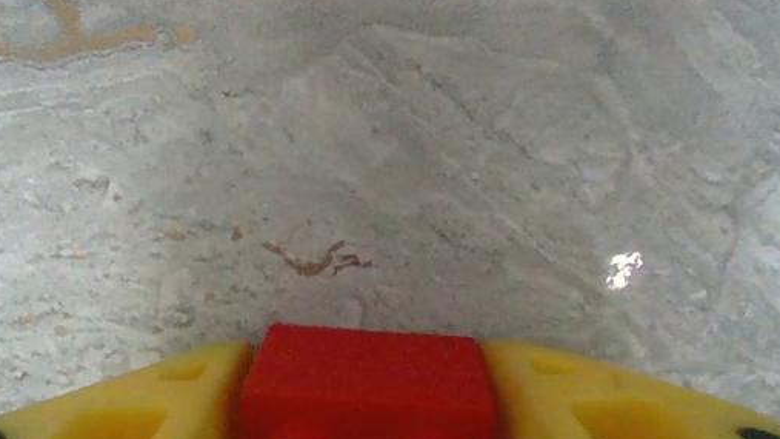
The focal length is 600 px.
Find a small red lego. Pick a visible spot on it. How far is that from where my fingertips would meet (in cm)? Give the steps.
Where the fingertips would meet: at (370, 368), depth ≈ 9.3 cm
Small red lego: at (356, 418), depth ≈ 7.4 cm
Ahead = object depth − fingertip depth = 7.4 − 9.3 = -1.9 cm
Right of the fingertips ≈ -0.2 cm
Down from the fingertips ≈ -0.1 cm
Total distance = √(ahead² + right² + down²) = √((-1.9)² + (-0.2)² + (-0.1)²) = 1.9 cm
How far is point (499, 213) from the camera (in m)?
0.088
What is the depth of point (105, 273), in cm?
9.3
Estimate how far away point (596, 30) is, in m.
0.084
